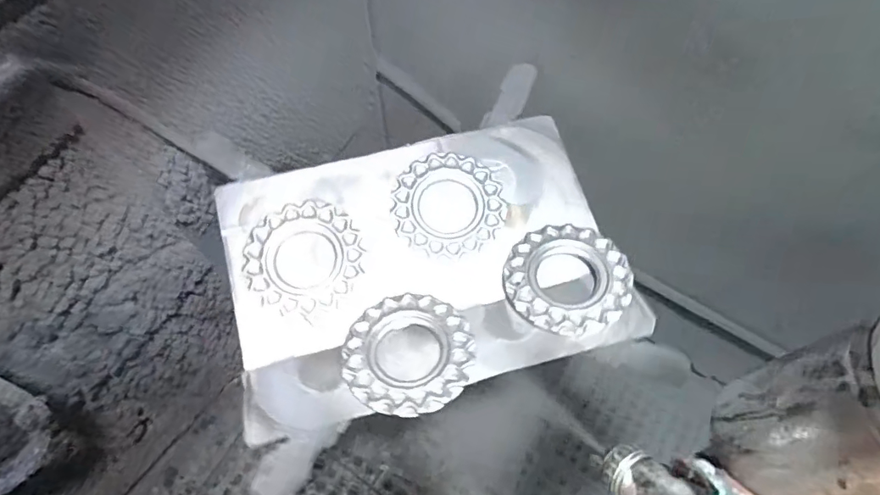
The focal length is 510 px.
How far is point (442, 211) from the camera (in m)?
0.716
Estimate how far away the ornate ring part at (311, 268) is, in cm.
69.0
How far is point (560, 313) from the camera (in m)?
0.665
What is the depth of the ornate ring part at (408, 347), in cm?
62.8
